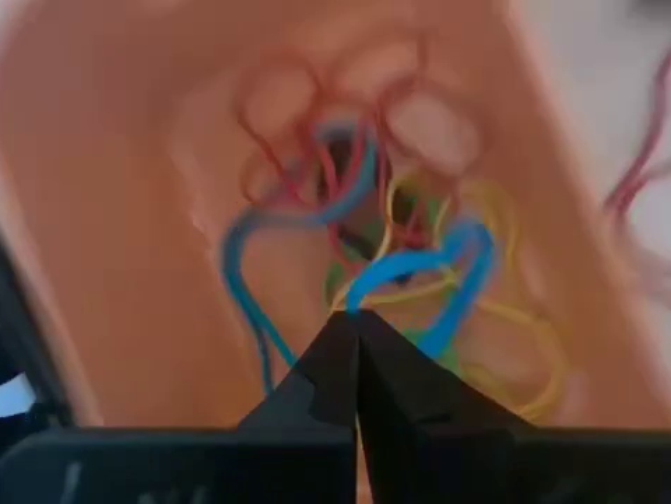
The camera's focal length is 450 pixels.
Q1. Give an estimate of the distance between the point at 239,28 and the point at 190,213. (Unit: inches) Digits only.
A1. 3.0

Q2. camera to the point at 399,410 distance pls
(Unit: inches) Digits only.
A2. 2.6

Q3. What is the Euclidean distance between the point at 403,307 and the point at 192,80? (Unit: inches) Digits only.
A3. 4.9

